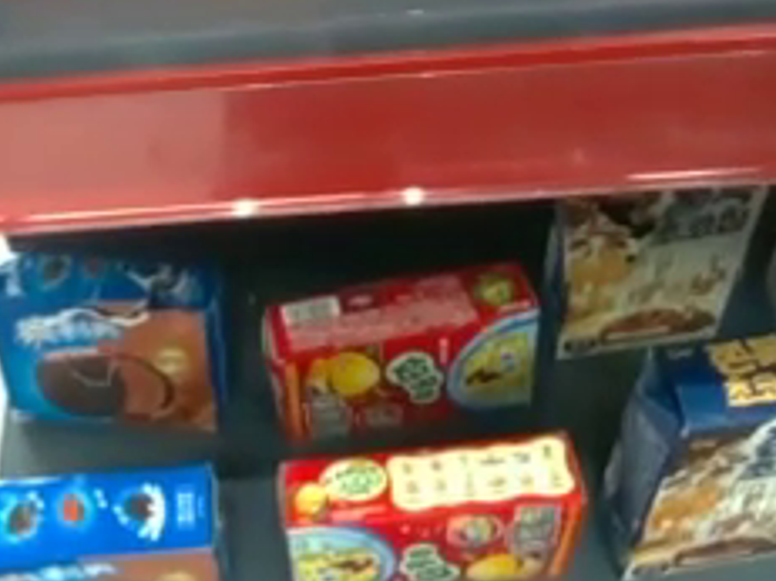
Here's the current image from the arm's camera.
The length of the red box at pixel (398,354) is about 146mm.
